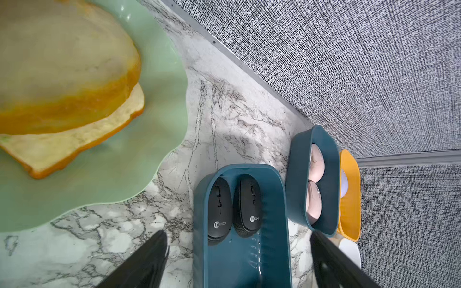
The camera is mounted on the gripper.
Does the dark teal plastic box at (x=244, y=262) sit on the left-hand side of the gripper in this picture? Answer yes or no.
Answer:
No
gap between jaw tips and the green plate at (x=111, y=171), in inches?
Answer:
6.1 in
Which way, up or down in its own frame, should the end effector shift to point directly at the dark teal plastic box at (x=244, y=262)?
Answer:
Down
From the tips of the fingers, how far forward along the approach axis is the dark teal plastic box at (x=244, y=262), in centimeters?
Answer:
10.5 cm
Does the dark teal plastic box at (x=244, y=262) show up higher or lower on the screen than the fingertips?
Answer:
Lower
